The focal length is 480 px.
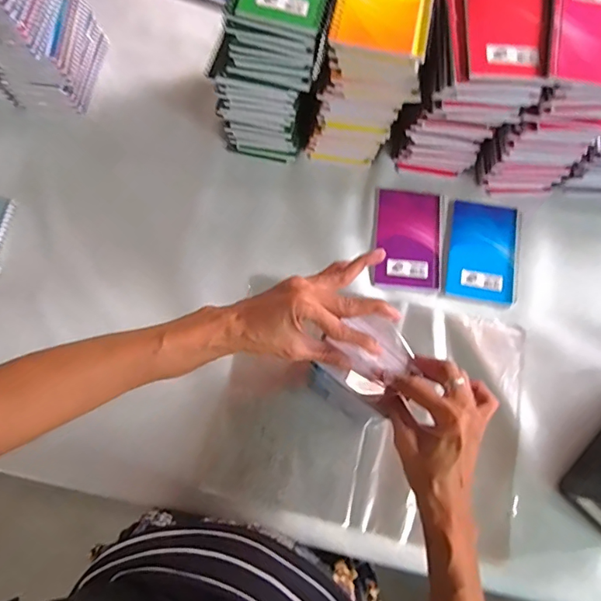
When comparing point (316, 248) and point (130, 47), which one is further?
point (130, 47)

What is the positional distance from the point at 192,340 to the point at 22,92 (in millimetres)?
478

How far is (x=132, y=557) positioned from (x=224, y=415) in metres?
0.178

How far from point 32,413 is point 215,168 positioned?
385 mm

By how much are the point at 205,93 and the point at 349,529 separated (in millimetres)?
583

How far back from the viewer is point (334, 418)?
0.553 m

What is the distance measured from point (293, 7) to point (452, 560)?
498 mm

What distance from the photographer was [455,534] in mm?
367

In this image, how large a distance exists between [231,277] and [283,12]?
0.300 metres

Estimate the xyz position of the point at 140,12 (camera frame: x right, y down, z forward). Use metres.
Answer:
(-0.248, -0.447, 0.725)

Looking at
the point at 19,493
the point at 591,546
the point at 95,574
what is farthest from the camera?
the point at 19,493

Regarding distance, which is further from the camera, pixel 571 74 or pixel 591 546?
pixel 591 546

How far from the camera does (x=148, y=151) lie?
0.646 meters

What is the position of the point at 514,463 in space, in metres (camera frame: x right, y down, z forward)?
(0.238, 0.180, 0.547)

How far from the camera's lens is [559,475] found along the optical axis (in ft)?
1.793

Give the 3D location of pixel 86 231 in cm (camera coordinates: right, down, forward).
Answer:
(-27.9, -9.2, 62.6)

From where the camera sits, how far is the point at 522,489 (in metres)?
0.542

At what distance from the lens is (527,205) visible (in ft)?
2.049

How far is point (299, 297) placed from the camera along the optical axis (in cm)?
39.7

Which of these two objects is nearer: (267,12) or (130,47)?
(267,12)

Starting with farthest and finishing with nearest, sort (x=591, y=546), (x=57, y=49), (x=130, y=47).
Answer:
1. (x=130, y=47)
2. (x=57, y=49)
3. (x=591, y=546)

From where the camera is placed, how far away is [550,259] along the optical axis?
1.984 feet

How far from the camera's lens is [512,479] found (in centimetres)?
54.5
